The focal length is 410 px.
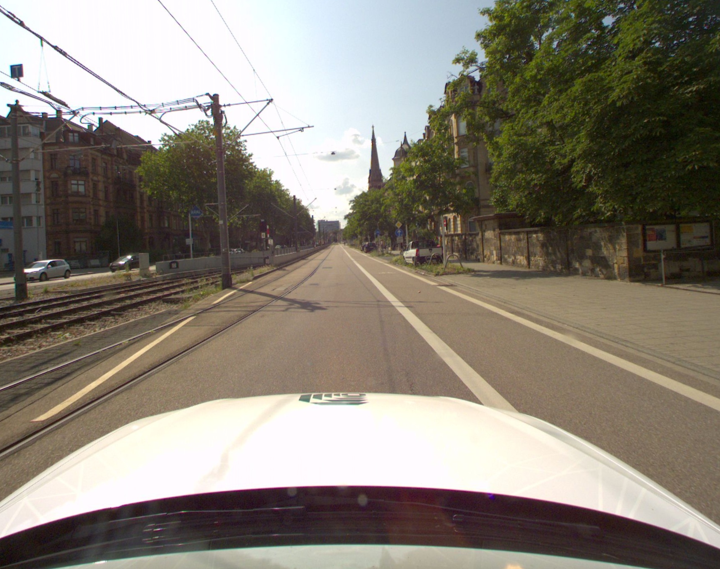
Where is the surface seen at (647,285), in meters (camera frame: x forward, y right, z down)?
(11.43, 7.44, -0.04)

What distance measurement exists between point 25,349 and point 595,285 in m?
13.4

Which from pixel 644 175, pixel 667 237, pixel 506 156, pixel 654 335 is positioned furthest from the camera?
pixel 506 156

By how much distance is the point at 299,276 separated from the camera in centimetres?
1921

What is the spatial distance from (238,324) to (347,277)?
10677 mm

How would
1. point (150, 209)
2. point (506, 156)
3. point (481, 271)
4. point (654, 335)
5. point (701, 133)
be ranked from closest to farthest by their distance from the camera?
1. point (654, 335)
2. point (701, 133)
3. point (506, 156)
4. point (481, 271)
5. point (150, 209)

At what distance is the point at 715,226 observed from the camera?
12384mm

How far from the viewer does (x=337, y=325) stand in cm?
764

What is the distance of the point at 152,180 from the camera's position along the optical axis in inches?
2144

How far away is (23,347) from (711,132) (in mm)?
15137

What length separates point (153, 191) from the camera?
181 feet

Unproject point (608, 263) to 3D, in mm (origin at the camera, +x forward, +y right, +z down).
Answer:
(13307, 7582, -707)

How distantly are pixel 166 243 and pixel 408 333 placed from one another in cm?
7665

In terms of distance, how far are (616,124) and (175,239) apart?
72.7m

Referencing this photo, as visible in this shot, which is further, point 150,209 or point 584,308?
point 150,209

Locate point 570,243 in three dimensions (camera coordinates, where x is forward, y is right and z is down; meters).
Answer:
(15.25, 7.44, -1.53)

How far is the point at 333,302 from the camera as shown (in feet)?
34.7

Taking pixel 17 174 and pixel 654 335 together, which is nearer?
pixel 654 335

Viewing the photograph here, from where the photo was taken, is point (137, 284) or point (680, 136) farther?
point (137, 284)

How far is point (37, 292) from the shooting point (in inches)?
661

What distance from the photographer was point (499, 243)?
70.6ft

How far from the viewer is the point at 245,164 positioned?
6413cm

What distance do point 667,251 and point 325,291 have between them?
368 inches
